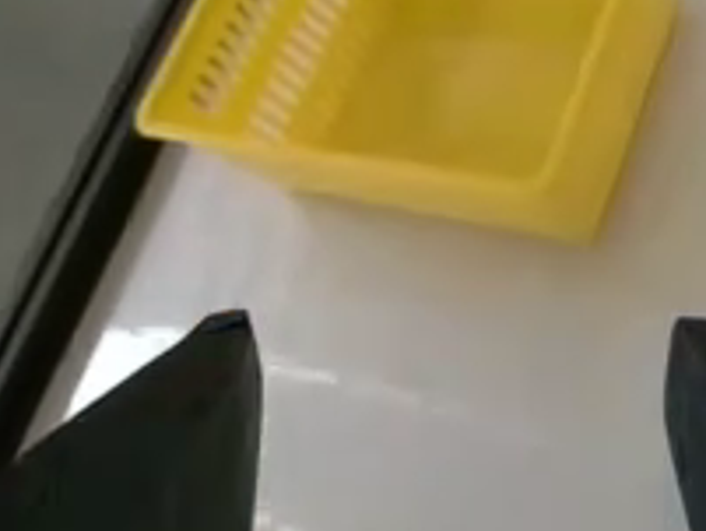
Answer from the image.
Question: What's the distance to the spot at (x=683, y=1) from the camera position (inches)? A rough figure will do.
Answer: 13 in

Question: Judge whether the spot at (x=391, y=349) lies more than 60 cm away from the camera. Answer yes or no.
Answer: No

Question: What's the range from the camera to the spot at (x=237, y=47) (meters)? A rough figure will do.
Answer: 0.38 m

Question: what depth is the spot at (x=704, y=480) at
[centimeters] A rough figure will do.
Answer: 10 cm

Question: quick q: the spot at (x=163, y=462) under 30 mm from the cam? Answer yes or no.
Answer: No

